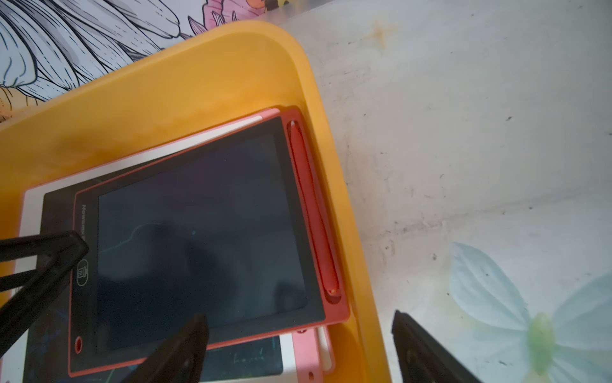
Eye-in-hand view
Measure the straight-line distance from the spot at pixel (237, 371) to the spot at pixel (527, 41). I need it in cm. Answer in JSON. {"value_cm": 31}
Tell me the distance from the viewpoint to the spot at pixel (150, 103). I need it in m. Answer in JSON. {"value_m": 0.17}
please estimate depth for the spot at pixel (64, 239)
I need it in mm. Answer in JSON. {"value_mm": 124}
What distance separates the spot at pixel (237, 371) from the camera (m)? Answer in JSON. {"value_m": 0.15}
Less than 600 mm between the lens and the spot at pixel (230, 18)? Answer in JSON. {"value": true}
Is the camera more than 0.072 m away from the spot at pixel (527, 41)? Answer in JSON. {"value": true}
